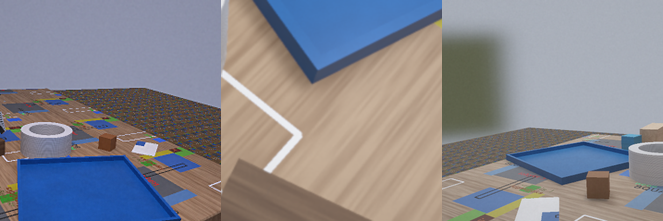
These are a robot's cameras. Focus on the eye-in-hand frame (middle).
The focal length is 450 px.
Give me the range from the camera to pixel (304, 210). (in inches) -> roughly 5.5 inches
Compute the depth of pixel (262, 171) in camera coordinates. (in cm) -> roughly 14.1 centimetres
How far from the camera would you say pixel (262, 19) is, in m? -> roughly 0.204 metres
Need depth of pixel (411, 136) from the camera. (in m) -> roughly 0.196 metres
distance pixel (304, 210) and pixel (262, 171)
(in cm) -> roughly 1.8 centimetres
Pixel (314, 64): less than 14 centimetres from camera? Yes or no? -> no
